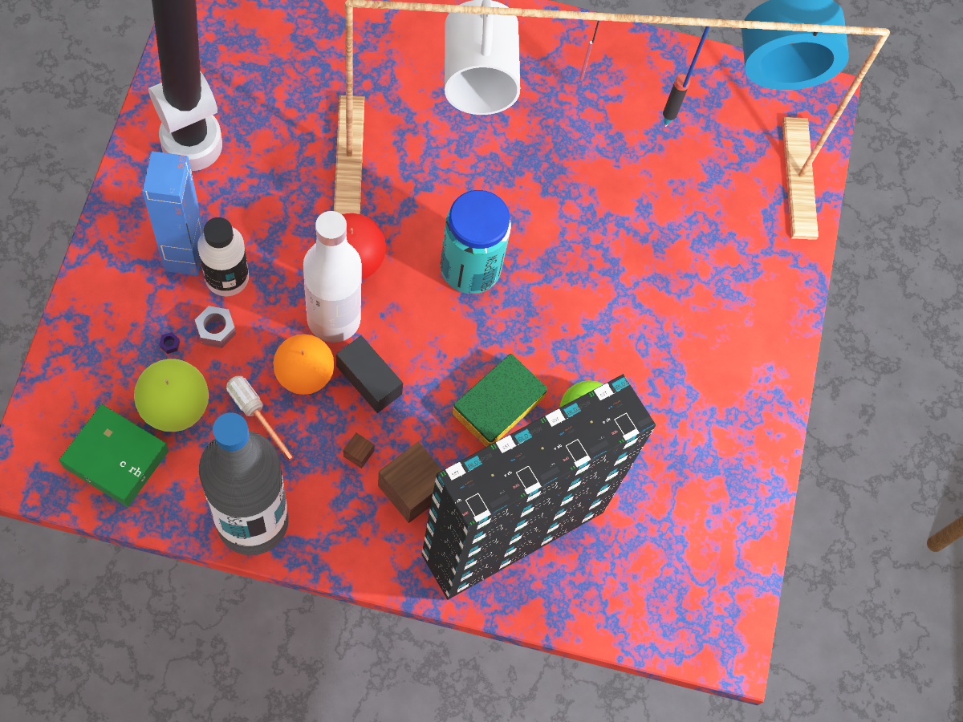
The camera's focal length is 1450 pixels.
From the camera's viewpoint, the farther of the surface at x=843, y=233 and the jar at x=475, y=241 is the surface at x=843, y=233.
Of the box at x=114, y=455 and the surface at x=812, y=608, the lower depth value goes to the box at x=114, y=455.
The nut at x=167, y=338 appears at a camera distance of 1.60 metres.
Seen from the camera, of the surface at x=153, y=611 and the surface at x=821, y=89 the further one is the surface at x=153, y=611.
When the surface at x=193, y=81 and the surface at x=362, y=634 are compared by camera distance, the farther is the surface at x=362, y=634.
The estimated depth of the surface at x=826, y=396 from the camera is 2.58 metres.
